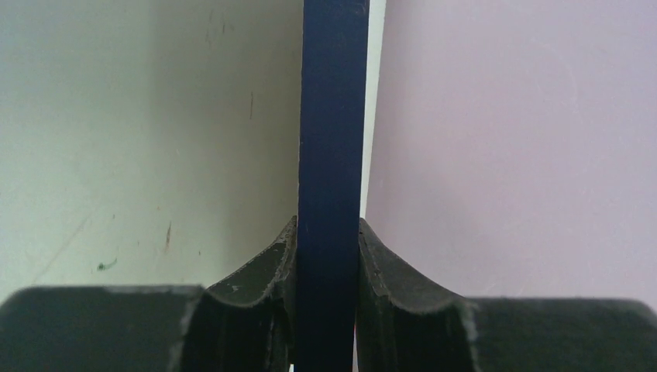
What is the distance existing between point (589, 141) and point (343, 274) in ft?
1.463

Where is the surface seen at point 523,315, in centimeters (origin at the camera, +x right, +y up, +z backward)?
(1.9, -1.3, -3.2)

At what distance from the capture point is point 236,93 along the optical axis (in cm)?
30.6

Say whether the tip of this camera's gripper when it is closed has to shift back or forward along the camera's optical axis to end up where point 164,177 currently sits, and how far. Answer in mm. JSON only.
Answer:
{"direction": "forward", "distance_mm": 109}

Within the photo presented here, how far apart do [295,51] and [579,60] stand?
35.9cm

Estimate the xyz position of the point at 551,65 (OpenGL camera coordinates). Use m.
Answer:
(0.290, 0.159, -0.436)

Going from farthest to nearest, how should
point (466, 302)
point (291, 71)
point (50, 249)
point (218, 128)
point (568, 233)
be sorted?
point (568, 233) → point (291, 71) → point (218, 128) → point (50, 249) → point (466, 302)

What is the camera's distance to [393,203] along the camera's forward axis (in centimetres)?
55.9

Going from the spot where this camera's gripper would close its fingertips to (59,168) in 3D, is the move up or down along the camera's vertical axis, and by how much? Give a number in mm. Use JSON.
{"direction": "up", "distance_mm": 28}

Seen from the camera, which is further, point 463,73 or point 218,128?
point 463,73

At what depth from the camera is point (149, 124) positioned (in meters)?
0.245

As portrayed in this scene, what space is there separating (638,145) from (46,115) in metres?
0.562

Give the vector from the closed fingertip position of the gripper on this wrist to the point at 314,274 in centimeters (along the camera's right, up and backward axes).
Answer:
(-0.4, -1.2, 3.9)

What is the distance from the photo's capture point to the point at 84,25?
20.8cm

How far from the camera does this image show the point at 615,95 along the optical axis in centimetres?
39.9

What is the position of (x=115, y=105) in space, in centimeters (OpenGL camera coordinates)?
(-14.7, 5.5, -22.5)

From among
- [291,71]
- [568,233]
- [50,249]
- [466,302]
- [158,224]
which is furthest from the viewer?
[568,233]

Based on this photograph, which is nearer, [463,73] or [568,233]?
[568,233]

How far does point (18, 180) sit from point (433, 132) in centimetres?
48.3

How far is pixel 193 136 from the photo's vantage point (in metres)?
0.274

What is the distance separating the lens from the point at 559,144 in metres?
0.429

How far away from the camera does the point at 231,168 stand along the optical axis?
309 millimetres

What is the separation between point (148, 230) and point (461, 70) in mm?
467

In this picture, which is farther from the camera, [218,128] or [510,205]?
[510,205]

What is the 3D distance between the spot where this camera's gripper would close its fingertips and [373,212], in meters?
0.438

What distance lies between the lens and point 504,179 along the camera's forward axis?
1.527 ft

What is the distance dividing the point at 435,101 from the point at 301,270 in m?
0.476
